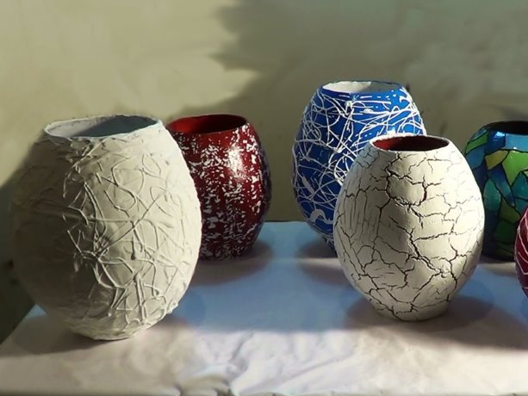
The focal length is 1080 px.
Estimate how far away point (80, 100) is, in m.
1.51
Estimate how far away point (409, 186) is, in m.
1.13
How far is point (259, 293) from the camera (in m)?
1.27
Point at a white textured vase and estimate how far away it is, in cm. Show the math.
Location: (106, 224)
Edge pixels: (104, 117), (108, 339)
Apparent size = sqrt((108 - 104)^2 + (339 - 117)^2) = 222 px
Physical size ≈ 22.8 cm
Depth = focal length * physical size / apparent size = 1080 * 22.8 / 222 = 110.9 cm
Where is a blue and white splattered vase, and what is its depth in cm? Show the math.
Location: (344, 139)
Edge pixels: (299, 207), (385, 83)
Apparent size = sqrt((385 - 299)^2 + (207 - 83)^2) = 151 px
Physical size ≈ 18.1 cm
Depth = focal length * physical size / apparent size = 1080 * 18.1 / 151 = 129.5 cm
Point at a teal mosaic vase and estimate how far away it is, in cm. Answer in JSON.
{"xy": [514, 174], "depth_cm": 130.0}
